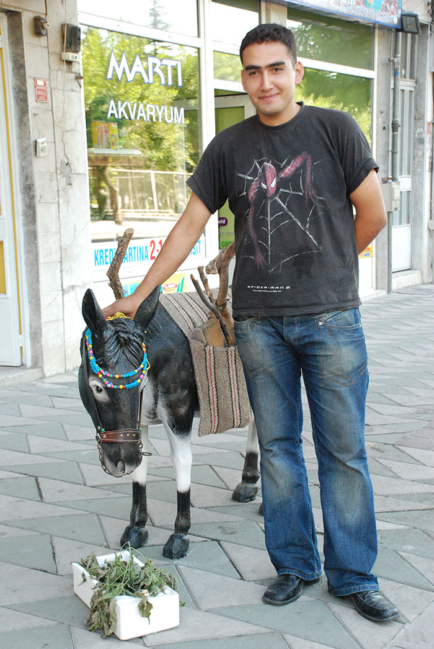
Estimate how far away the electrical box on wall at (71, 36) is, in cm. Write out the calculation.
Edge pixels: (71, 23), (71, 53)
Real span ≈ 25.1 cm
Span in the image = 53 - 23 = 30 px
Focal length ≈ 730 px
Distance = focal length × real span / span in the image = 730 × 25.1 / 30 = 610.8 cm
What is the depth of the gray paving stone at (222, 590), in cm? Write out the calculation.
Edge pixels: (180, 570), (263, 590)
Real span ≈ 34.0 cm
Span in the image = √((263 - 180)² + (590 - 570)²) = 85 px
Distance = focal length × real span / span in the image = 730 × 34.0 / 85 = 292.0 cm
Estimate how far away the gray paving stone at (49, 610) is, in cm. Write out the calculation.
Edge pixels: (10, 606), (84, 624)
Real span ≈ 28.9 cm
Span in the image = √((84 - 10)² + (624 - 606)²) = 76 px
Distance = focal length × real span / span in the image = 730 × 28.9 / 76 = 277.6 cm
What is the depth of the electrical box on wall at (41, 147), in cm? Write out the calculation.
Edge pixels: (40, 137), (41, 157)
Real span ≈ 16.0 cm
Span in the image = √((41 - 40)² + (157 - 137)²) = 20 px
Distance = focal length × real span / span in the image = 730 × 16.0 / 20 = 584.0 cm
